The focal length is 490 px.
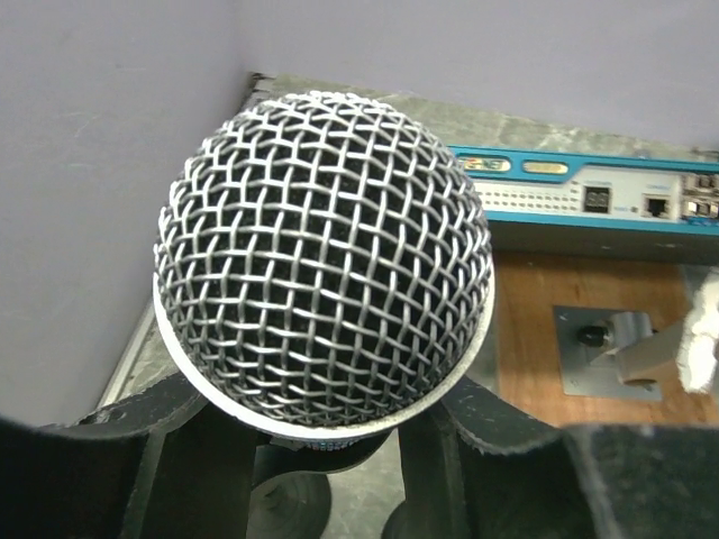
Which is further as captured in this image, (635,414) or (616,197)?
(635,414)

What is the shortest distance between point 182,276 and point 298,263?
22 mm

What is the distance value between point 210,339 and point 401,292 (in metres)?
0.03

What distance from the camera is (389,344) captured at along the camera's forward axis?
0.272ft

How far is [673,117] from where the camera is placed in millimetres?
656

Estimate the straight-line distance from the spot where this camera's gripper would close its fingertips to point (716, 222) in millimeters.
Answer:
262

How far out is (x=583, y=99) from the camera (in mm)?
664

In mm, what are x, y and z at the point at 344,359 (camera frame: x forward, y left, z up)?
(80, 2, -15)

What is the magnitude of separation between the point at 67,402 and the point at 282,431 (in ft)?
1.61

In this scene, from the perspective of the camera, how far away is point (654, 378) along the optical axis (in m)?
0.43

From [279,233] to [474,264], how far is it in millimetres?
39

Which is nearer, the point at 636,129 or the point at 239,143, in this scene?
the point at 239,143

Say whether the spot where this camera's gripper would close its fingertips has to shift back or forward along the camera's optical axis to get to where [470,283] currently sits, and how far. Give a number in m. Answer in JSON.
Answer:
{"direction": "back", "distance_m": 0.056}

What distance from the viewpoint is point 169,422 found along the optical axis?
7.9 cm

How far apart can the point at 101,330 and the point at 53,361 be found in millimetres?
66

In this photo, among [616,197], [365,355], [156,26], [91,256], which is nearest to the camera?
[365,355]

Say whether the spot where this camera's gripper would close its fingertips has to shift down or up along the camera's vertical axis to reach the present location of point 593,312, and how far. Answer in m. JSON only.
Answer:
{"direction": "down", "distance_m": 0.029}

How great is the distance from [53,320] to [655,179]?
47.5 cm

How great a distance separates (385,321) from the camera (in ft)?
0.27

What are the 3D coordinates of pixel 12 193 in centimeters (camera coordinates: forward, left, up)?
(35.1, 25.5, 5.6)

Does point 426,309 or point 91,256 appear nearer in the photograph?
point 426,309

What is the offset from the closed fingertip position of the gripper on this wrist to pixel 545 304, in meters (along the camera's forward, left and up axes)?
(0.389, -0.214, -0.021)

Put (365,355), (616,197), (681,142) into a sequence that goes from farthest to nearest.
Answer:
(681,142) → (616,197) → (365,355)

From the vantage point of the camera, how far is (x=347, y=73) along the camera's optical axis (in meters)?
0.72

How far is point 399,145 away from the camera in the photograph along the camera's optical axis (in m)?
0.09

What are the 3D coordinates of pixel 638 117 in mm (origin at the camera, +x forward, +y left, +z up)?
(669, -386, 210)

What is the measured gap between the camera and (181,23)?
1.741ft
